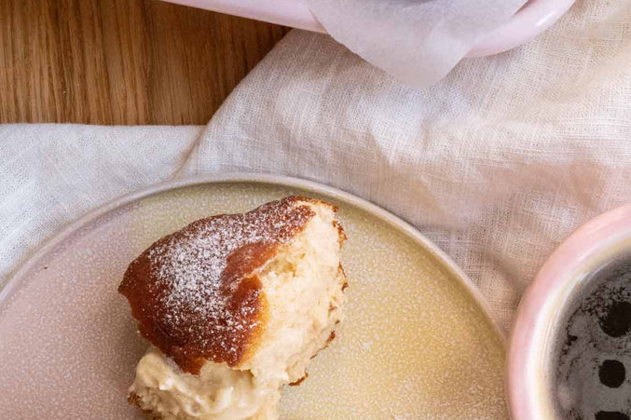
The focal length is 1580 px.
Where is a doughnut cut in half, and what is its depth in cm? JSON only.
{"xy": [230, 334], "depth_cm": 51.8}
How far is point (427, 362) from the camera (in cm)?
57.2
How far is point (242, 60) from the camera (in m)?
0.583
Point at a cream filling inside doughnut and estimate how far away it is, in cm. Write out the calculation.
Pixel: (198, 389)
Edge pixels: (133, 381), (275, 393)
Size in the image = sqrt((275 - 133)^2 + (393 - 381)^2) = 143 px
Physical size: about 4.8 cm
Distance = focal length * physical size / size in the image = 1580 * 4.8 / 143 = 53.0 cm
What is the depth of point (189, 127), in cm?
57.8
